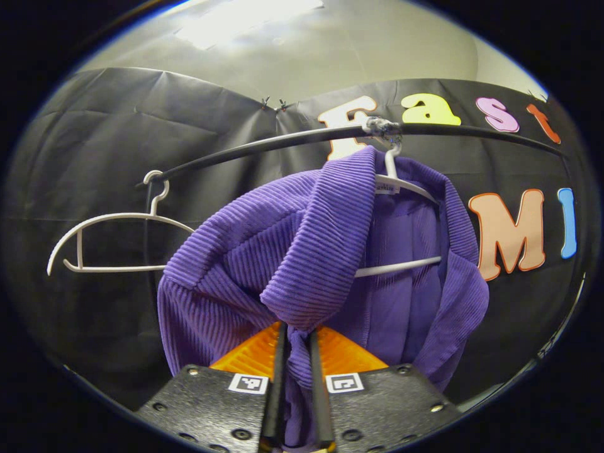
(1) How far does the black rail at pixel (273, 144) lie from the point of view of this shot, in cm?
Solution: 21.9 cm.
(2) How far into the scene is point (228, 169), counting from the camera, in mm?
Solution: 648 mm.
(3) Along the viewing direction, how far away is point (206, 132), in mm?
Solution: 588 mm.
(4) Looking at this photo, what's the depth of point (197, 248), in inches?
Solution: 4.6 in.
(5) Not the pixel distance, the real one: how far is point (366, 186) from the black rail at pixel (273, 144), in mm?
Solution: 139 mm.
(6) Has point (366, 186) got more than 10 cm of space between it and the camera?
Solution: Yes.
